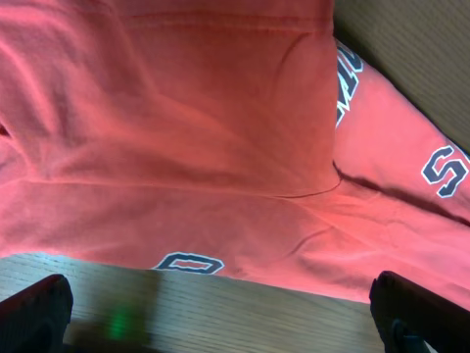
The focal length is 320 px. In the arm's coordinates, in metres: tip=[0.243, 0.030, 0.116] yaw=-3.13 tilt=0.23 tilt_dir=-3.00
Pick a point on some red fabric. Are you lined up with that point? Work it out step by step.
Red fabric: at (135, 148)
Going straight down, the gripper lands at: (178, 158)
Offset right in the image ≈ -0.025 m
Offset up in the image ≈ 0.009 m
Image right, in the arm's axes = (cos(yaw), sin(yaw)) = (cos(-3.13), sin(-3.13)) = (-1.000, -0.012)
Image up, in the arm's axes = (-sin(yaw), cos(yaw)) = (0.012, -1.000)
Move = offset right × image right + offset up × image up = -0.025 × (-1.000, -0.012) + 0.009 × (0.012, -1.000) = (0.025, -0.009) m
Goal = tip + move = (0.243, 0.030) + (0.025, -0.009) = (0.268, 0.021) m
Length of the move = √(0.025² + (-0.009)²) = 0.027 m
Lined up (within 0.02 m)? 0.027 ≥ 0.02, so no
